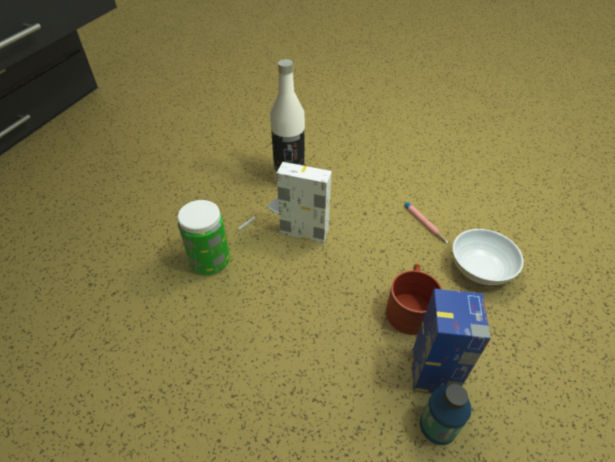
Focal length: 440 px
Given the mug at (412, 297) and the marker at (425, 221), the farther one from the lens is the marker.
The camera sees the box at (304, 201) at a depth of 88.2 centimetres.
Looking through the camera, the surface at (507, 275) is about 87.7 centimetres away.
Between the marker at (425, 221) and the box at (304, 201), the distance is 29.1 centimetres.
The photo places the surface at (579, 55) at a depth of 156.5 centimetres.
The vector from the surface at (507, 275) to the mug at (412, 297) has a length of 19.9 centimetres.
